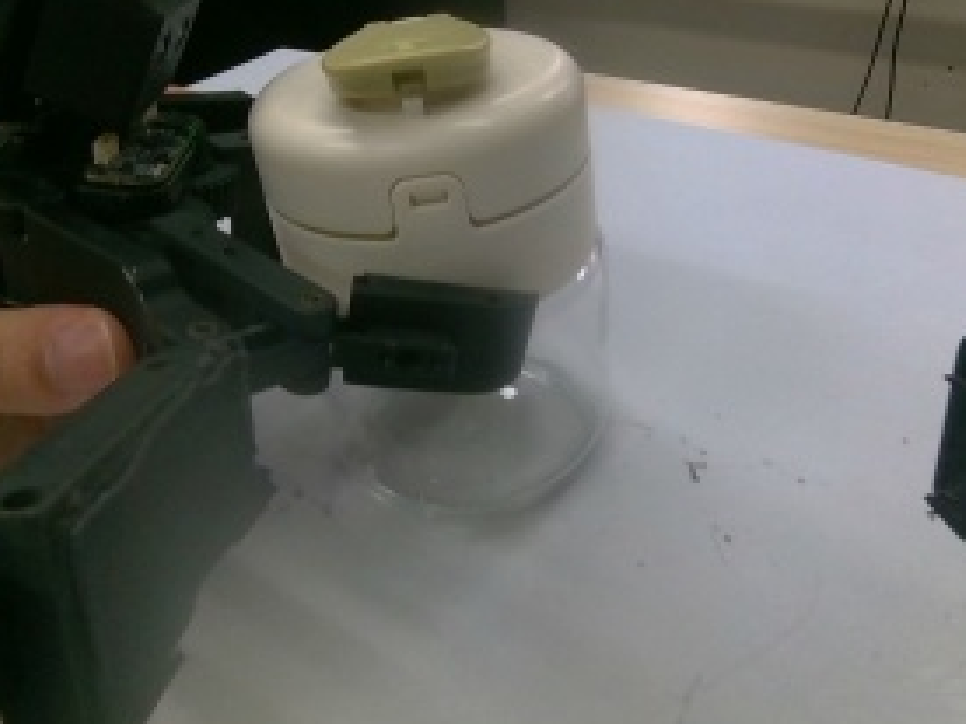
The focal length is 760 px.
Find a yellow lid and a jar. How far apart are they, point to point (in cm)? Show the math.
Yellow lid: at (418, 57), depth: about 14.9 cm
Jar: at (418, 131), depth: about 15.0 cm
Offset across the image: about 1.4 cm
Depth offset = 15.0 - 14.9 = 0.1 cm
Total distance = sqrt(offset across the image^2 + depth offset^2) = sqrt(1.4^2 + 0.1^2) = 1.4 cm
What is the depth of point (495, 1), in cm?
136.5
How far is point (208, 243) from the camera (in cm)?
15.4
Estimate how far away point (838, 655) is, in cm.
17.4
